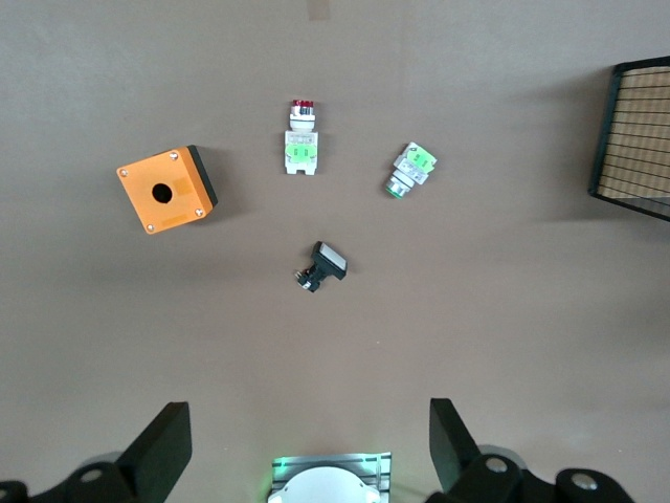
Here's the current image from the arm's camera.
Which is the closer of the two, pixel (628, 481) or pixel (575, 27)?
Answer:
Pixel (575, 27)
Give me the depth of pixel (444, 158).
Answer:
Approximately 0.503 m
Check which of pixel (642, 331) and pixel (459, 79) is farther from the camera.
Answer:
Pixel (642, 331)
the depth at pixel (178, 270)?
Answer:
Approximately 0.534 m
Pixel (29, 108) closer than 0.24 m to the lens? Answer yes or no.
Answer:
No
